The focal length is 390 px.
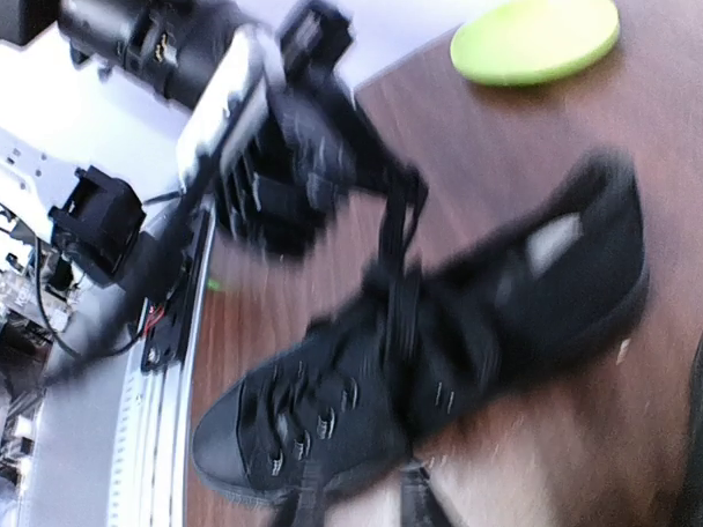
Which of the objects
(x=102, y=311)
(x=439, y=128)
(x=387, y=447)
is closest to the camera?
(x=387, y=447)

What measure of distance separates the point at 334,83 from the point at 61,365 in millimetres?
693

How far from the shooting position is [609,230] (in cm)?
10.9

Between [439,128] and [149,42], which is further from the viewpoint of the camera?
[439,128]

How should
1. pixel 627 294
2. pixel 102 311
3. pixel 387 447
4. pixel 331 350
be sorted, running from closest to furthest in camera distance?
pixel 627 294
pixel 387 447
pixel 331 350
pixel 102 311

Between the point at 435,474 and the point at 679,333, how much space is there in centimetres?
12.5

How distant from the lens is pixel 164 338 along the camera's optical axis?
345 mm

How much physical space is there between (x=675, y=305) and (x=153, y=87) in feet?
0.819

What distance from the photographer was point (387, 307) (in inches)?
5.45

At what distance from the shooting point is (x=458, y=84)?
11.92 inches

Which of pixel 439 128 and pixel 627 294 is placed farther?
pixel 439 128

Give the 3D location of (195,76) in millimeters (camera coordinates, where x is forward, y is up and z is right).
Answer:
(141, 77, -64)

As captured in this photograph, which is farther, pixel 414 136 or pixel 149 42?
pixel 414 136

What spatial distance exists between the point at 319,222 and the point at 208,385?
24.2 centimetres

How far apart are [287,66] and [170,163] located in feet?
1.475

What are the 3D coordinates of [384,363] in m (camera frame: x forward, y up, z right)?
(0.138, -0.036, 0.012)

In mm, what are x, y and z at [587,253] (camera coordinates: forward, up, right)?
(111, 3, 77)

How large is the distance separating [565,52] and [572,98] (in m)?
0.053

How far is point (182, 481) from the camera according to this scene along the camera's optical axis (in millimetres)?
244

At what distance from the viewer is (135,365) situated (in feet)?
1.208

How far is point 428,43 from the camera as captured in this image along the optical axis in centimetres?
38.1

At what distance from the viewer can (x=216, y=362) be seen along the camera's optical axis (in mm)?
293

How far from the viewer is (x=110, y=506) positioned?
0.892 feet
